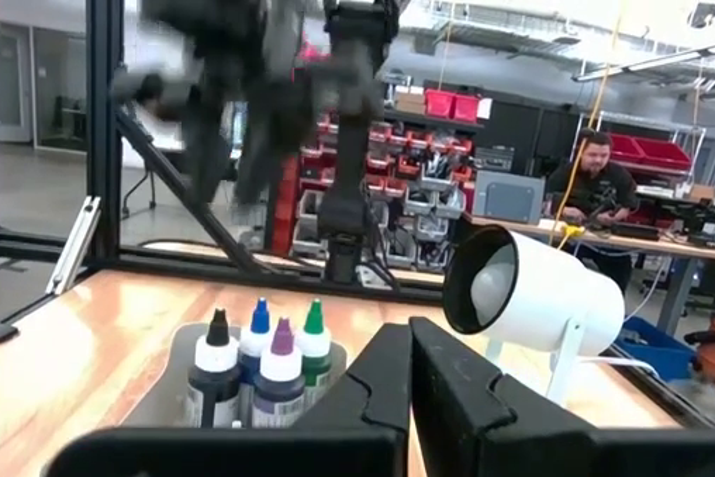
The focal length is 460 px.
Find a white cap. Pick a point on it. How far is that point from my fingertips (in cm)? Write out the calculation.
Where the fingertips would meet: at (409, 332), depth ≈ 10.9 cm
White cap: at (216, 358), depth ≈ 29.3 cm
Ahead = object depth - fingertip depth = 29.3 - 10.9 = 18.4 cm
Right of the fingertips ≈ -10.6 cm
Down from the fingertips ≈ 4.8 cm
Straight-line distance = sqrt(ahead^2 + right^2 + down^2) = sqrt(18.4^2 + (-10.6)^2 + 4.8^2) = 21.8 cm
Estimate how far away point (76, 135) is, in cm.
454.7
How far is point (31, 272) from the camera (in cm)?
270.7
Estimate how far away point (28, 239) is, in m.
0.702
